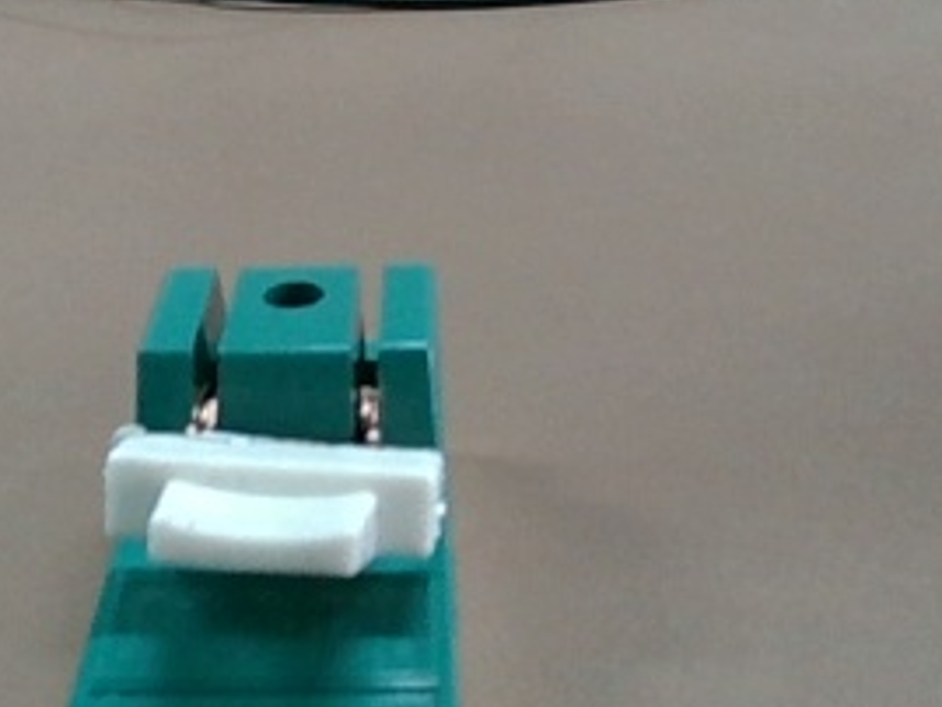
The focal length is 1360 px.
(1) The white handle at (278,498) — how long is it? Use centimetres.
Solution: 3.8 cm
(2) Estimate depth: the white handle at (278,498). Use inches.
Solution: 5.9 in
